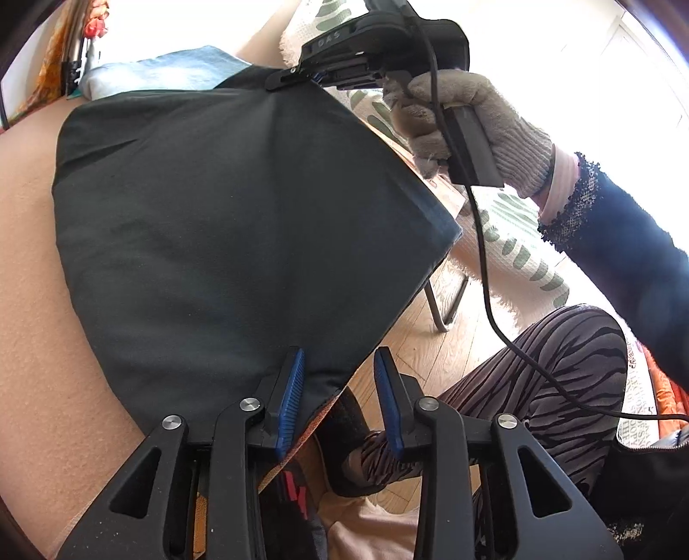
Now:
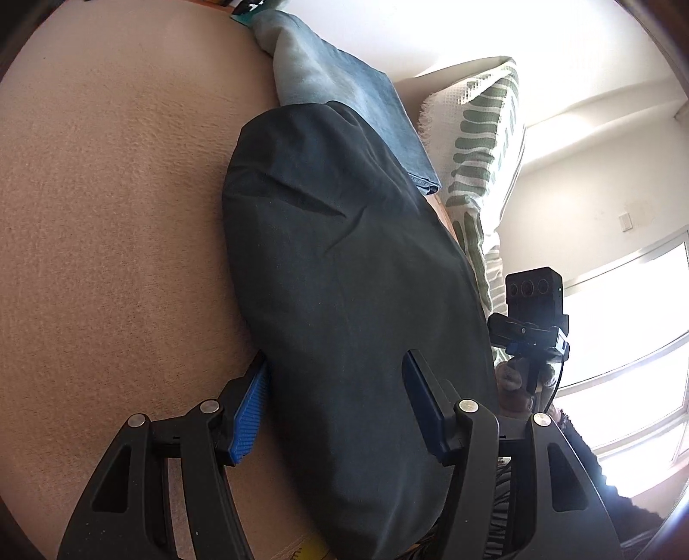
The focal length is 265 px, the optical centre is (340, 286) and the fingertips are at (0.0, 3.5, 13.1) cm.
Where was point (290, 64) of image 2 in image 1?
[98, 96]
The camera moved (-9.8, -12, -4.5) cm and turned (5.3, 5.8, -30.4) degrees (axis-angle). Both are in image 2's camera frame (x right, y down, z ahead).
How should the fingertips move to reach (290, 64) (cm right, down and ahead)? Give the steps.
Match in image 1: (98, 96)
Lens distortion: too large to triangulate
Depth ~ 18.5 cm
Right of the camera ~ -4.7 cm
Down from the camera ~ -21.3 cm
Offset = (right, down, depth) - fingertips = (-4.7, -21.3, 18.5) - (0.0, 3.5, 13.1) = (-4.7, -24.8, 5.4) cm
Between the fingers? no
